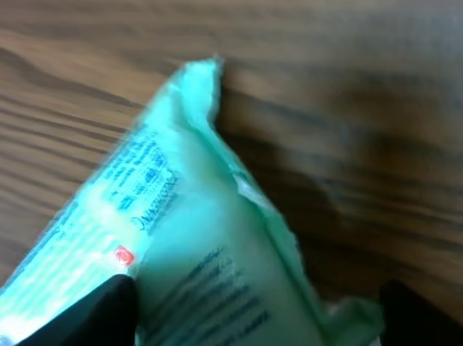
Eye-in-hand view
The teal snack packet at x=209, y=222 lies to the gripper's left.
